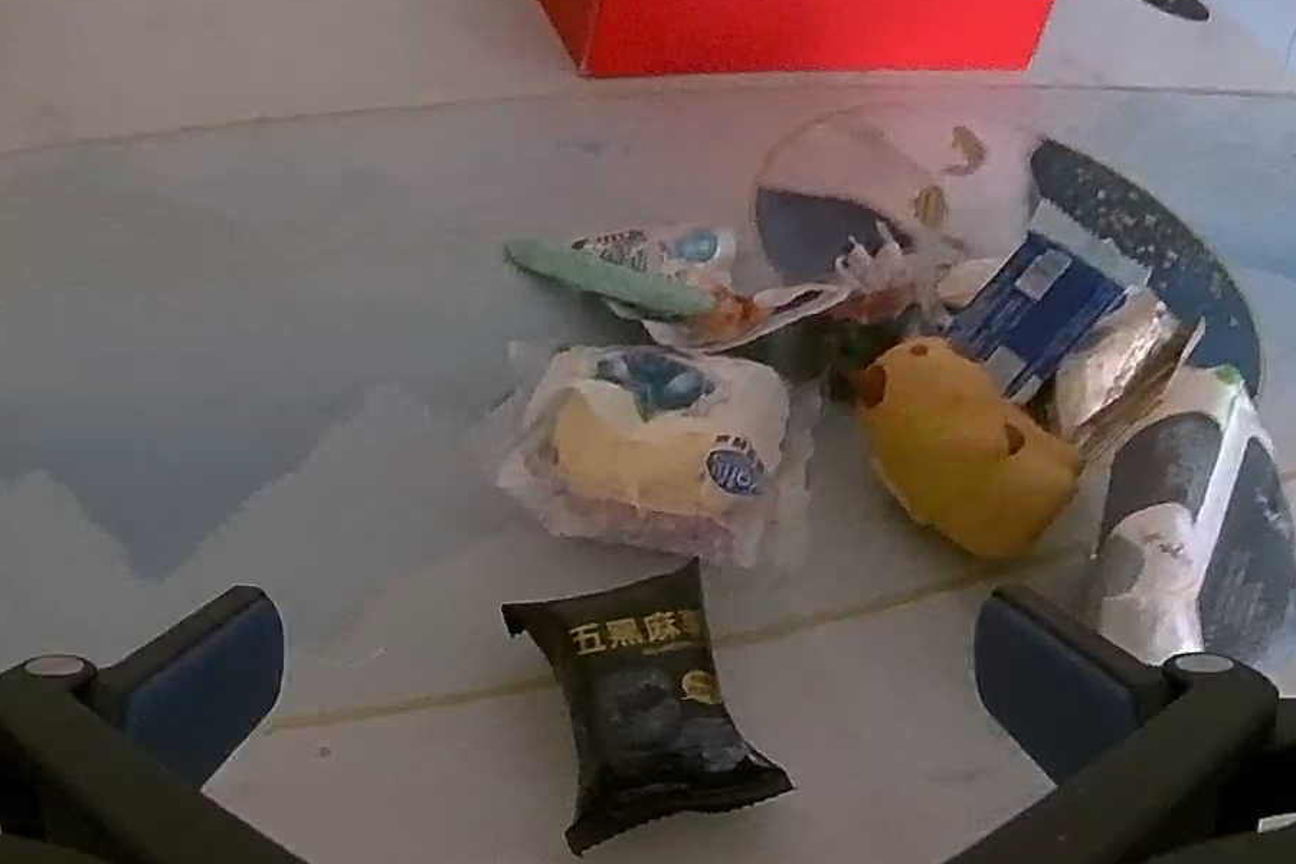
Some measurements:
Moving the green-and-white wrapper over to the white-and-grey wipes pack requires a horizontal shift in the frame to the right.
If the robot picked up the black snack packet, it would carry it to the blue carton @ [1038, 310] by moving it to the right in the frame.
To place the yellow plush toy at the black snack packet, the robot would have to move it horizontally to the left in the image.
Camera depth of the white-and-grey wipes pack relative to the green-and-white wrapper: closer.
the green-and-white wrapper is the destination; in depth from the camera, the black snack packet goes farther
